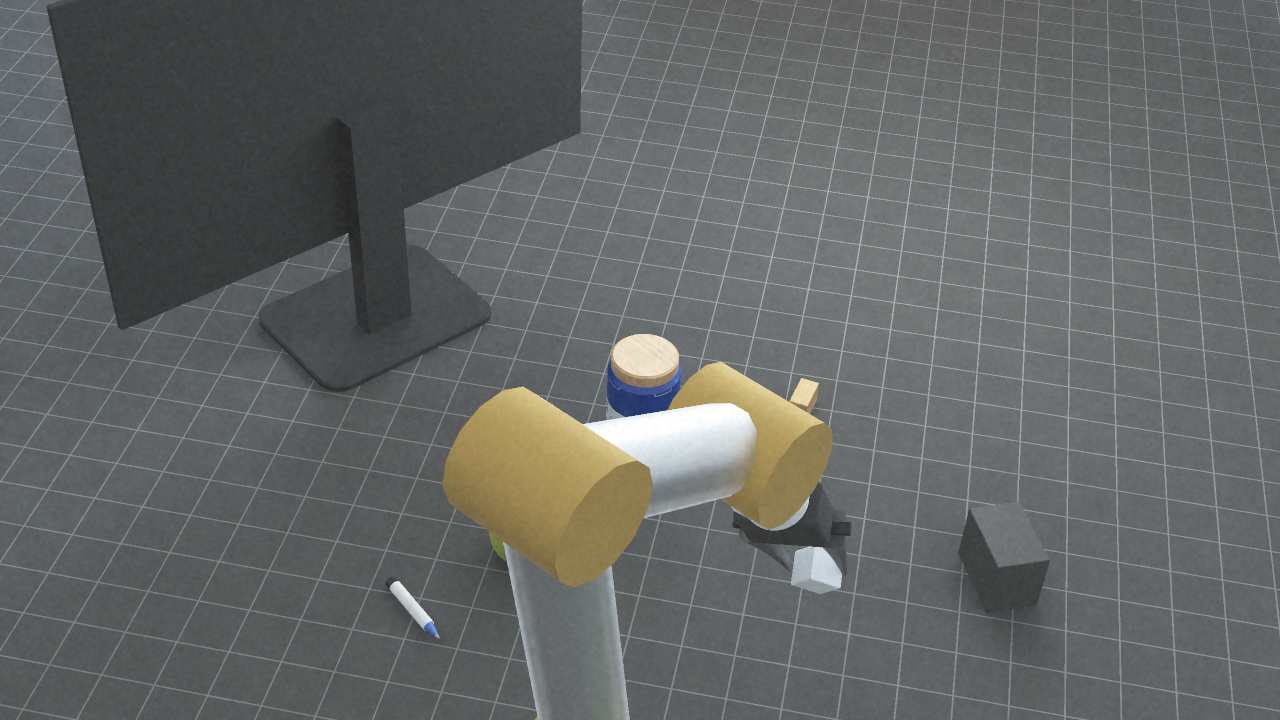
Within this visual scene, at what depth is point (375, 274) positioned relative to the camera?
178.6 cm

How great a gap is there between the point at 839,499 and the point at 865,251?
0.417 meters

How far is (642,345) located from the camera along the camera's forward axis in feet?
5.399

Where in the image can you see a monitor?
(306, 151)

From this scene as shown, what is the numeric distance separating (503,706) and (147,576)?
37.2 centimetres

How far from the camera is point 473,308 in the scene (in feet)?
6.141

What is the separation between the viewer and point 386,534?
1.625 metres

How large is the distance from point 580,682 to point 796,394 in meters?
0.697

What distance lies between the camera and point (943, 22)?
2.408 meters

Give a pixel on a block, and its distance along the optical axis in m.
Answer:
(805, 395), 1.759 m

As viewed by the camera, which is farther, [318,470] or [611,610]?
[318,470]

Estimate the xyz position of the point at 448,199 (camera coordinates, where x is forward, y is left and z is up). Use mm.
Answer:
(2041, 235, 197)

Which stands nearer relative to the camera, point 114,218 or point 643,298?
point 114,218

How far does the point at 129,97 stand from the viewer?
149.6cm

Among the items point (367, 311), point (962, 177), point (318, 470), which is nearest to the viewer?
point (318, 470)

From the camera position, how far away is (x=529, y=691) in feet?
4.891

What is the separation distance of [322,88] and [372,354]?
0.313m

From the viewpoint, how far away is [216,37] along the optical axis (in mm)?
1523

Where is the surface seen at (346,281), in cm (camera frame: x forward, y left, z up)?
(189.9, 33.5, 9.0)
